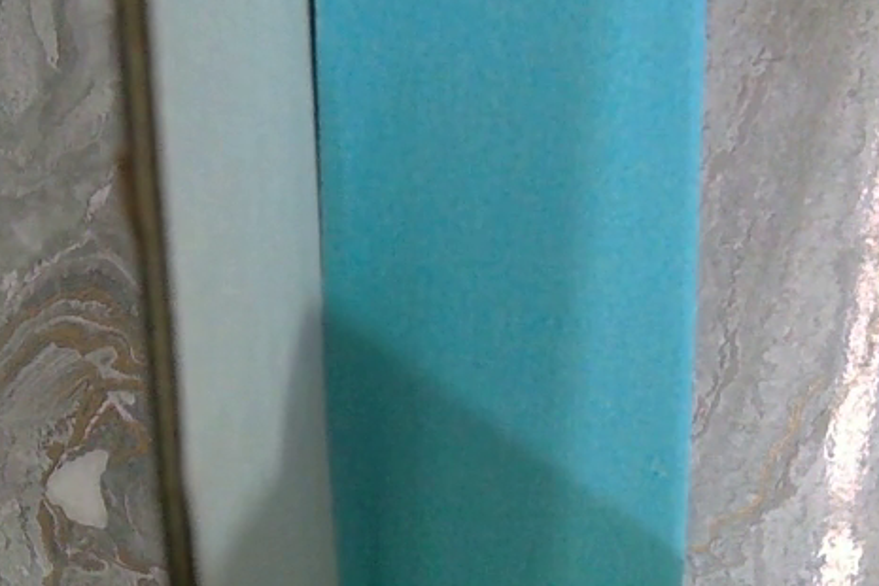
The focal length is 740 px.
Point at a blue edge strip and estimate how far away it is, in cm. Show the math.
Pixel: (511, 63)
Edges: (327, 370), (690, 370)
Apparent size = 690 - 327 = 363 px
True size: about 2.7 cm
Distance = focal length * true size / apparent size = 740 * 2.7 / 363 = 5.5 cm
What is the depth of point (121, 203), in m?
0.187
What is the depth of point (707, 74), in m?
0.172
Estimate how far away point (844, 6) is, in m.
0.167
